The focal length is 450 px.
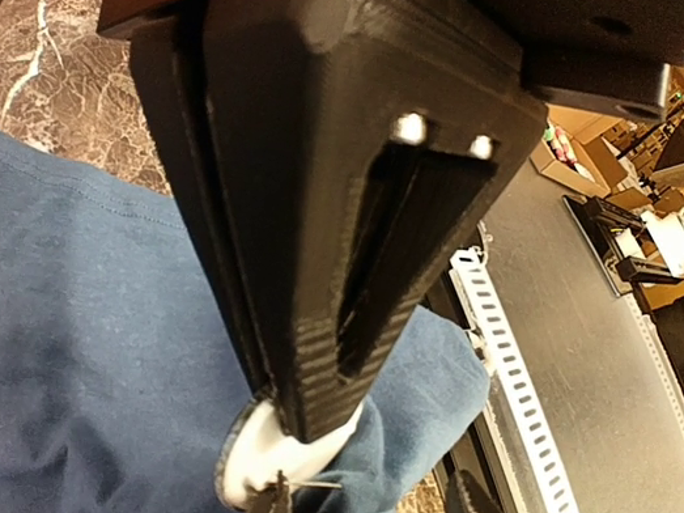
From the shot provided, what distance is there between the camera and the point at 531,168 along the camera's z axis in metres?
0.57

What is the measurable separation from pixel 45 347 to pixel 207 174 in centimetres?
14.0

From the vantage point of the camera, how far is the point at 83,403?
14.7 cm

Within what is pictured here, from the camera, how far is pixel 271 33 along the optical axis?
0.04m

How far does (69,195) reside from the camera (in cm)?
18.9

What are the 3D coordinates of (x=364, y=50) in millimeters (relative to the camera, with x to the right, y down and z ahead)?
(2, -19, 39)

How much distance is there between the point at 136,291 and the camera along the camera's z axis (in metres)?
0.19

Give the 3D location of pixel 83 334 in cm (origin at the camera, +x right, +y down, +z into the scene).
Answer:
(-10.6, 3.2, 16.2)

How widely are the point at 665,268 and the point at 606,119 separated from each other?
307 millimetres

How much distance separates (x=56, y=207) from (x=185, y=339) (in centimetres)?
8.8

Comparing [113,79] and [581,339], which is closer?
[113,79]

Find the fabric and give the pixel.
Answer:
(390, 456)

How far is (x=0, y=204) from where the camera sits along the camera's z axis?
16.4 cm

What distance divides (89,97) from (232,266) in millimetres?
232

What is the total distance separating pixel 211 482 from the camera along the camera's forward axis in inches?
6.30

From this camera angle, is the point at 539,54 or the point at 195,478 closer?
the point at 539,54

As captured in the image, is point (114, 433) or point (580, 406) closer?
point (114, 433)

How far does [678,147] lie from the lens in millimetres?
2092

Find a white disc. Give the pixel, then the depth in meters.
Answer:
(256,453), 0.080 meters
